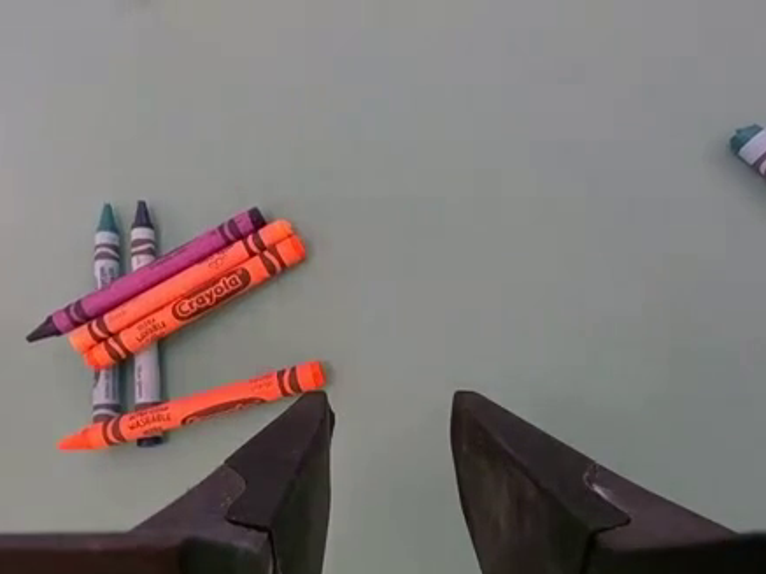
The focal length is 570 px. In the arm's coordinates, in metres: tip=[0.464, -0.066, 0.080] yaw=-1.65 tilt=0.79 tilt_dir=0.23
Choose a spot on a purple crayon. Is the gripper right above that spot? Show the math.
Purple crayon: pixel (106, 299)
Where the gripper would land: (436, 466)
Gap right in the picture ≈ -0.106 m
Gap up in the picture ≈ 0.058 m
Picture right, in the arm's axes = (cos(yaw), sin(yaw)) = (cos(-1.65), sin(-1.65)) = (-0.079, -0.997)
Picture up, in the arm's axes = (-sin(yaw), cos(yaw)) = (0.997, -0.079)
Move = gap right * picture right + gap up * picture up = -0.106 * (-0.079, -0.997) + 0.058 * (0.997, -0.079) = (0.066, 0.101) m
Target = tip + move = (0.464, -0.066) + (0.066, 0.101) = (0.530, 0.035) m
Distance to move = sqrt(0.066^2 + 0.101^2) = 0.121 m
Lined up (within 0.02 m)? 0.121 >= 0.02, so no
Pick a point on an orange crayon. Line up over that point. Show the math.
Orange crayon: pixel (295, 380)
Where the gripper would land: (436, 466)
Gap right in the picture ≈ -0.040 m
Gap up in the picture ≈ 0.027 m
Picture right, in the arm's axes = (cos(yaw), sin(yaw)) = (cos(-1.65), sin(-1.65)) = (-0.079, -0.997)
Picture up, in the arm's axes = (-sin(yaw), cos(yaw)) = (0.997, -0.079)
Move = gap right * picture right + gap up * picture up = -0.040 * (-0.079, -0.997) + 0.027 * (0.997, -0.079) = (0.030, 0.038) m
Target = tip + move = (0.464, -0.066) + (0.030, 0.038) = (0.494, -0.028) m
Distance to move = sqrt(0.030^2 + 0.038^2) = 0.048 m
Lined up already (within 0.02 m)? 0.048 >= 0.02, so no
